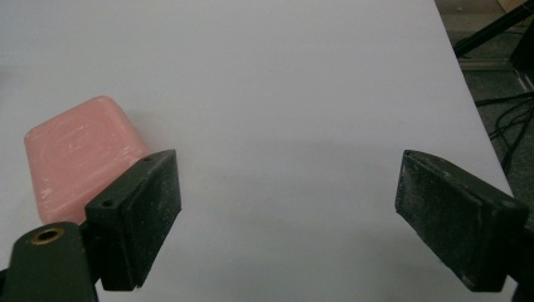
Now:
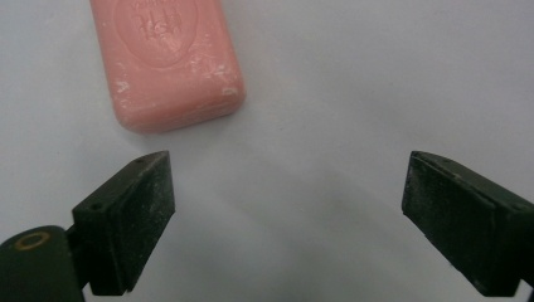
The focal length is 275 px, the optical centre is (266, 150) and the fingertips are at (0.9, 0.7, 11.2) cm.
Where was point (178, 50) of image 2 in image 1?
[92, 153]
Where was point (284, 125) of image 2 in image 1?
[206, 184]
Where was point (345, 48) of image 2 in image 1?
[239, 117]
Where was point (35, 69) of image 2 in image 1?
out of view
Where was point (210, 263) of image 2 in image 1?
out of view
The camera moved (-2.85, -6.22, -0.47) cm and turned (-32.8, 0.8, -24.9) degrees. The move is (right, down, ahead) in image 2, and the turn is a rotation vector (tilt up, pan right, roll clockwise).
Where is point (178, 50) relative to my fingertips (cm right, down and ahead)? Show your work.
In image 1: (92, 153)
Lens distortion: small
Without the rotation = (92, 153) rotated by (32.8, -0.8, 24.9) degrees = (96, -126)
Disparity in y = -126 - 50 = -176 px
Pixels from centre = -126 - 150 = -276 px
Depth = (focal length · move down - pixels from centre · move ahead) / disparity = (275 · (-6.22) - (-276) · (-0.47)) / (-176) = (-1710.5 - 129.72) / (-176) = -1840.22 / (-176) = 10.5 cm
Right of the camera = (x - centre x) · depth / focal length = (178 - 266) · 10.5 / 275 = -3.4 cm
Down from the camera = (y - centre y) · depth / focal length = (50 - 150) · 10.5 / 275 = -3.8 cm
From the fingertips = (right, down, depth) - fingertips = (-3.4, -3.8, 10.5) - (0.9, 0.7, 11.2) = (-4.3, -4.5, -0.7) cm
Between the fingers? no
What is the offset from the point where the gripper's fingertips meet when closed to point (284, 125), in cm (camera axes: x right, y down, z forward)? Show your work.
In image 1: (206, 184)
Lens distortion: small
Without the rotation = (206, 184) rotated by (32.8, -0.8, 24.9) degrees = (222, -13)
Disparity in y = -13 - 125 = -138 px
Pixels from centre = -13 - 150 = -163 px
Depth = (focal length · move down - pixels from centre · move ahead) / disparity = (275 · (-6.22) - (-163) · (-0.47)) / (-138) = (-1710.5 - 76.61) / (-138) = -1787.11 / (-138) = 13.0 cm
Right of the camera = (x - centre x) · depth / focal length = (284 - 266) · 13.0 / 275 = 0.9 cm
Down from the camera = (y - centre y) · depth / focal length = (125 - 150) · 13.0 / 275 = -1.2 cm
From the fingertips = (right, down, depth) - fingertips = (0.9, -1.2, 13.0) - (0.9, 0.7, 11.2) = (0.0, -1.9, 1.8) cm
Between the fingers? no
